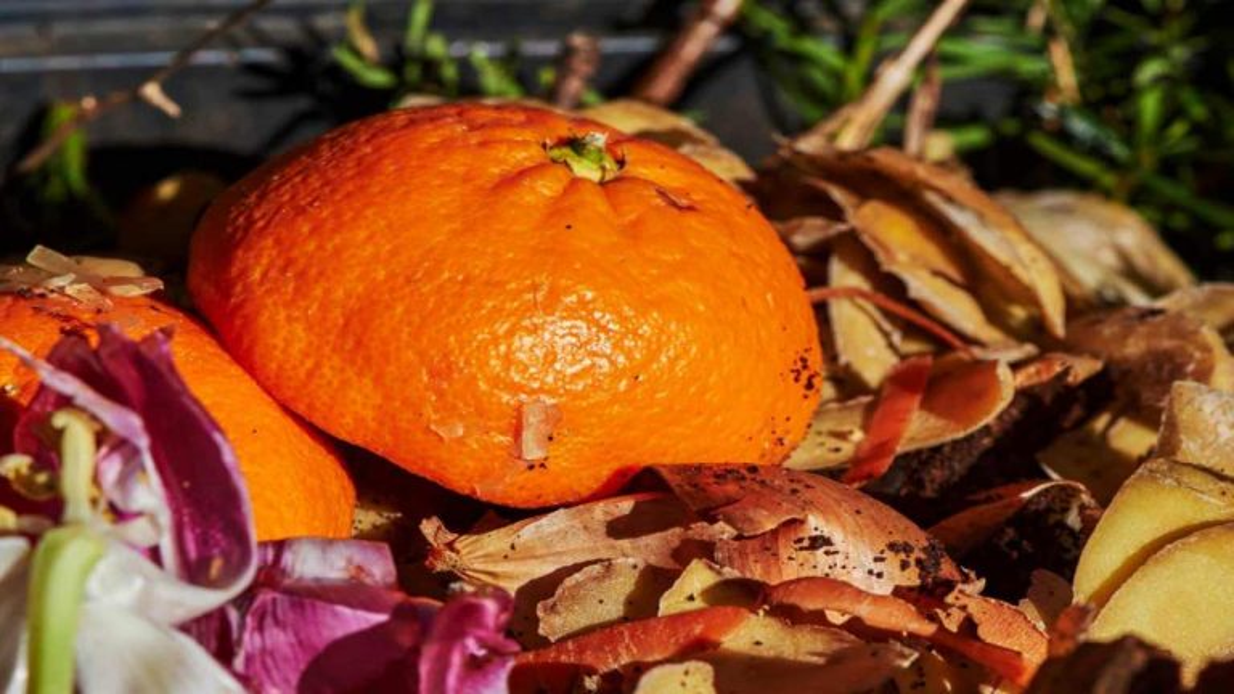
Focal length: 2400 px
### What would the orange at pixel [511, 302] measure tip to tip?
6.9 centimeters

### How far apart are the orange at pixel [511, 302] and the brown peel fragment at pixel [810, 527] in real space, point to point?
4.1 centimeters

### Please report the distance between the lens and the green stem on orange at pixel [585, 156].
27.3 centimeters

